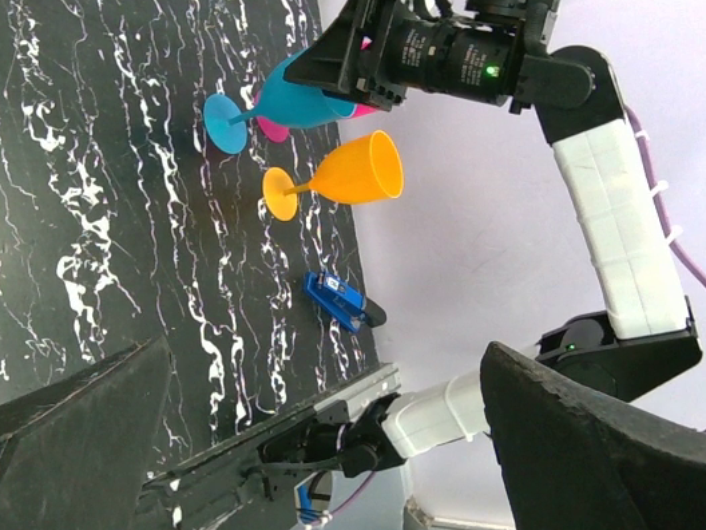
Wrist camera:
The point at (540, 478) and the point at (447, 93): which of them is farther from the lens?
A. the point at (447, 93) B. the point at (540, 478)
A.
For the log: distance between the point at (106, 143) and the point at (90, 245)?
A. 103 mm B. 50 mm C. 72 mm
A.
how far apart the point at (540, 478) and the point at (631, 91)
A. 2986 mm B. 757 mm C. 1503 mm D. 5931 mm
B.
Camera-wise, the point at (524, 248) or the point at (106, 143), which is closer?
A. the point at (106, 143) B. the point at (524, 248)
A.
